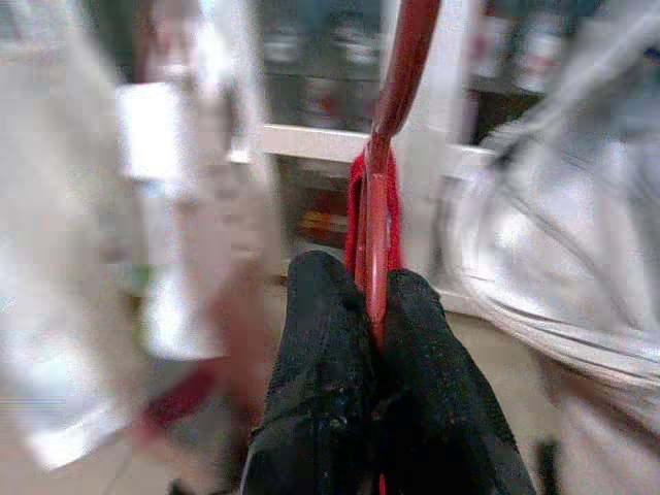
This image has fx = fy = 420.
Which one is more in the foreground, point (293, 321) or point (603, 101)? Point (293, 321).
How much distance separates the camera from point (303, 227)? ~114.6cm.
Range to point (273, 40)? ~82.8cm.
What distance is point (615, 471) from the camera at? ~34.6cm.
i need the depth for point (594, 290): ~32.6cm.
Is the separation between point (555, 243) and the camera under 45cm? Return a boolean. True
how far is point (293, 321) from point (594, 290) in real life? ~33.2cm.
